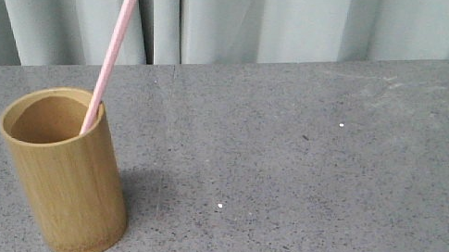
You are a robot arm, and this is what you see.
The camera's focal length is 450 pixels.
Input: I'm about to grab the bamboo cylinder seen at 67,170. How wide is it? Measure in centimeters. Just the number.
Output: 7.5
Input: Longest side of the bamboo cylinder seen at 67,170 — how long? Measure in centimeters. Just the number.
Output: 14.8
